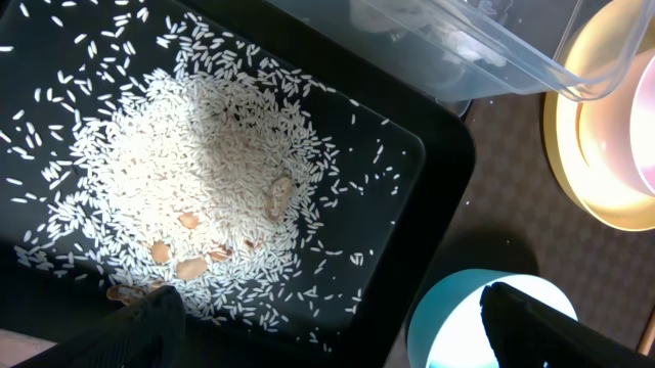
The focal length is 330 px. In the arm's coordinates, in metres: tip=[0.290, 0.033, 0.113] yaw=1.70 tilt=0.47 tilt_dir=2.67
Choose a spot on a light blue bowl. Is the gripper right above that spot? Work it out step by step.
Light blue bowl: at (453, 306)
Spot straight below the gripper: (275, 224)
Offset right in the picture ≈ 0.112 m
Offset up in the picture ≈ -0.054 m
Picture right, in the arm's axes = (cos(yaw), sin(yaw)) = (cos(1.70), sin(1.70)) = (-0.129, 0.992)
Picture up, in the arm's axes = (-sin(yaw), cos(yaw)) = (-0.992, -0.129)
Move = offset right × picture right + offset up × picture up = 0.112 × (-0.129, 0.992) + (-0.054) × (-0.992, -0.129) = (0.039, 0.118) m
Target = tip + move = (0.290, 0.033) + (0.039, 0.118) = (0.329, 0.151) m
Distance to move = √(0.039² + 0.118²) = 0.124 m
Lined up (within 0.02 m)? 0.124 ≥ 0.02, so no
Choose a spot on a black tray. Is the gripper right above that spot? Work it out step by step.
Black tray: at (390, 277)
Spot straight below the gripper: (275, 224)
Offset right in the picture ≈ 0.075 m
Offset up in the picture ≈ -0.037 m
Picture right, in the arm's axes = (cos(yaw), sin(yaw)) = (cos(1.70), sin(1.70)) = (-0.129, 0.992)
Picture up, in the arm's axes = (-sin(yaw), cos(yaw)) = (-0.992, -0.129)
Move = offset right × picture right + offset up × picture up = 0.075 × (-0.129, 0.992) + (-0.037) × (-0.992, -0.129) = (0.027, 0.079) m
Target = tip + move = (0.290, 0.033) + (0.027, 0.079) = (0.317, 0.112) m
Distance to move = √(0.027² + 0.079²) = 0.083 m
Lined up (within 0.02 m)? 0.083 ≥ 0.02, so no
